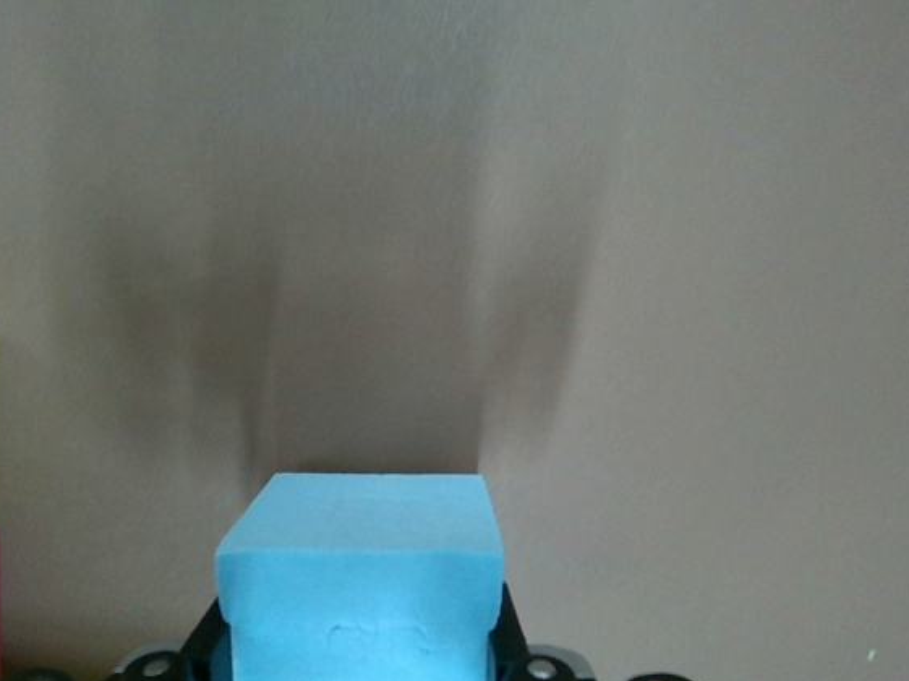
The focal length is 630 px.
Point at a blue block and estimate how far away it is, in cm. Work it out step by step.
Position in the image: (358, 582)
Edges: (230, 625), (491, 625)
Size in pixels = 491 - 230 = 261 px
Real size ≈ 5.5 cm
Depth = focal length · real size / size in pixels = 630 · 5.5 / 261 = 13.3 cm
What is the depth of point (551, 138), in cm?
16.4
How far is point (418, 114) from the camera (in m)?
0.161
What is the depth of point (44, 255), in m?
0.167
